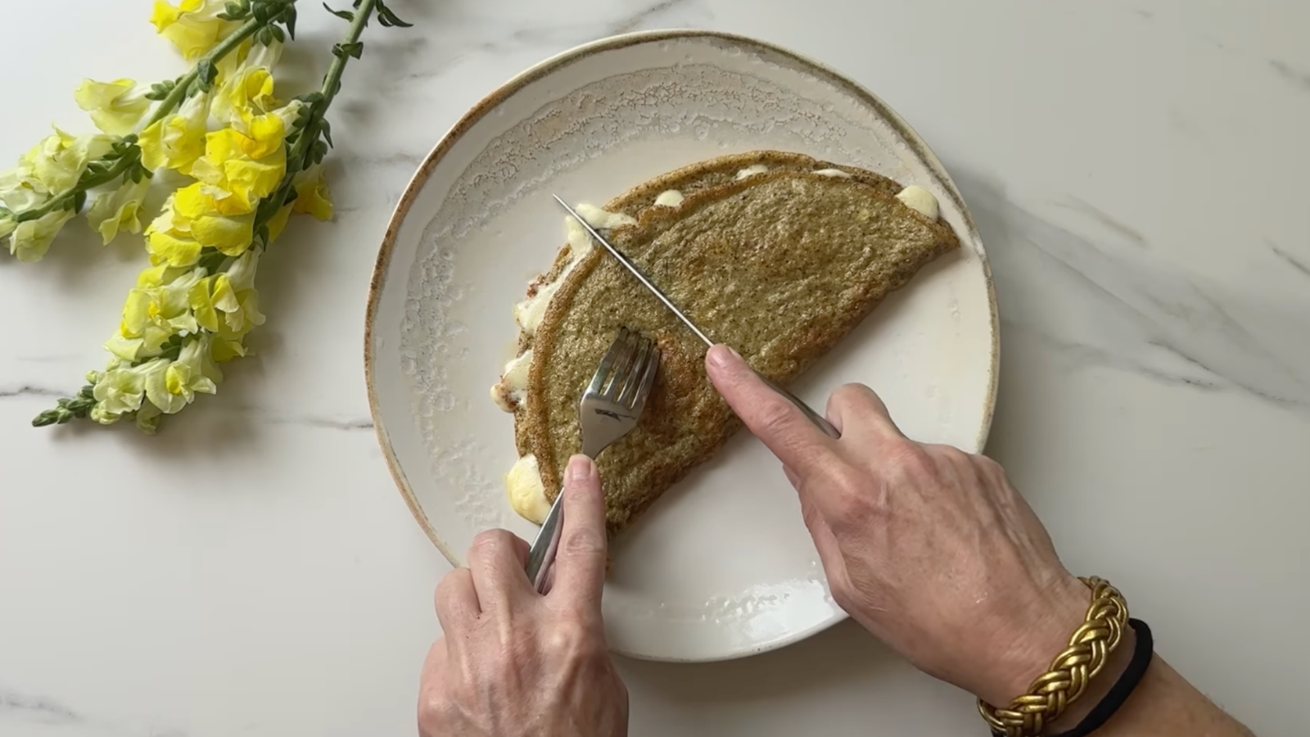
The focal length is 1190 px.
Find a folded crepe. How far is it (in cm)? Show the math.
Pixel: (727, 281)
Opposite edges: (508, 477), (896, 183)
Apparent size = √((896 − 508)² + (477 − 183)²) = 487 px
Physical size ≈ 21.1 cm
Depth = focal length × physical size / apparent size = 1190 × 21.1 / 487 = 51.6 cm
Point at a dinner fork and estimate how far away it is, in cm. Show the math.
Pixel: (602, 425)
Opposite edges: (530, 580), (641, 338)
Apparent size = √((641 − 530)² + (580 − 338)²) = 266 px
Physical size ≈ 11.1 cm
Depth = focal length × physical size / apparent size = 1190 × 11.1 / 266 = 49.7 cm
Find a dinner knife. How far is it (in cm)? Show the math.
Pixel: (688, 320)
Opposite edges: (554, 197), (840, 436)
Apparent size = √((840 − 554)² + (436 − 197)²) = 373 px
Physical size ≈ 14.8 cm
Depth = focal length × physical size / apparent size = 1190 × 14.8 / 373 = 47.2 cm
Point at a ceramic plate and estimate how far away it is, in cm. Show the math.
Pixel: (517, 231)
Opposite edges: (486, 100), (842, 614)
Apparent size = √((842 − 486)² + (614 − 100)²) = 625 px
Physical size ≈ 27.0 cm
Depth = focal length × physical size / apparent size = 1190 × 27.0 / 625 = 51.4 cm
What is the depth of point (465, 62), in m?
0.542
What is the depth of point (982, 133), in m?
0.546
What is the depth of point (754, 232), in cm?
51.7
